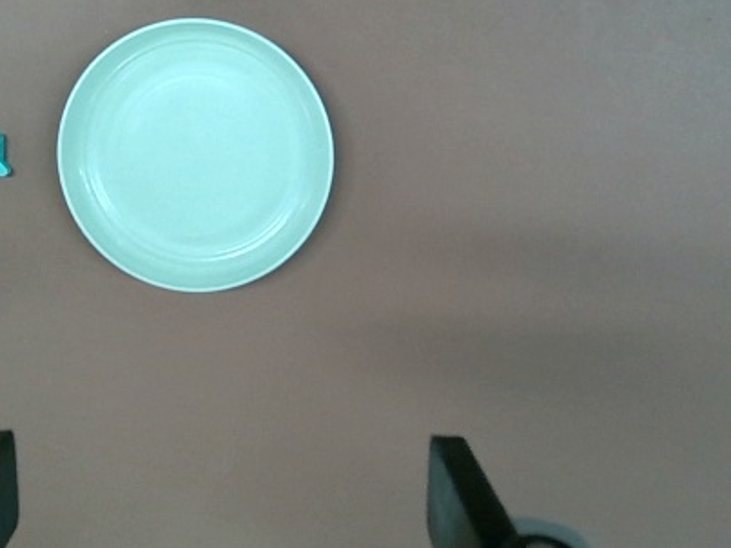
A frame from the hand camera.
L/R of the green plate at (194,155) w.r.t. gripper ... left
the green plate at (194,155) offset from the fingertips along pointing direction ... 14.5 in
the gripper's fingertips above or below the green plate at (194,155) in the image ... below
